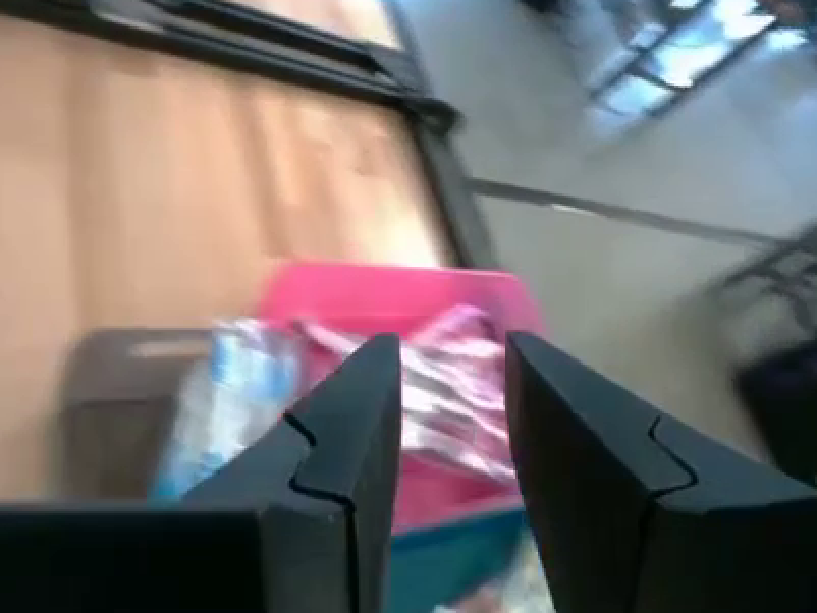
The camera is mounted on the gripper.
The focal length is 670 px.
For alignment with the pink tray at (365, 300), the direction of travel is left.
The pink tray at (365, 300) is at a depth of 51.9 centimetres.
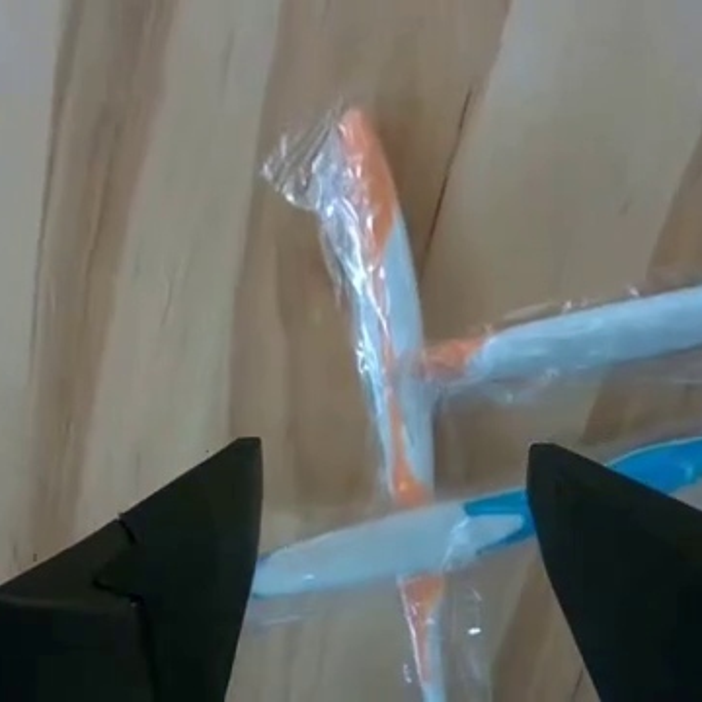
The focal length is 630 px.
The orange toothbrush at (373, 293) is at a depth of 13.6 centimetres.
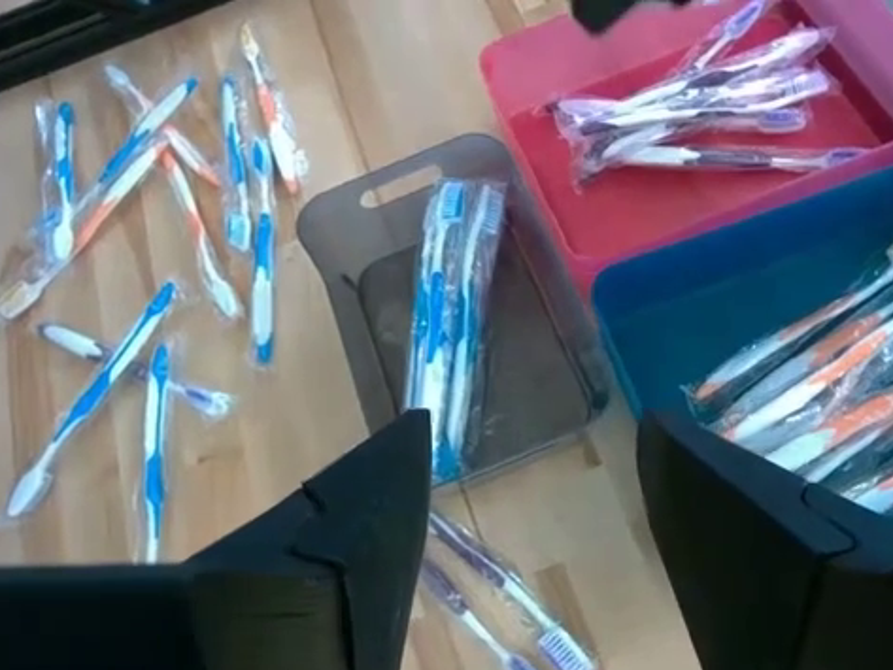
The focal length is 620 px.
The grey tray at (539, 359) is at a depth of 40.3 centimetres.
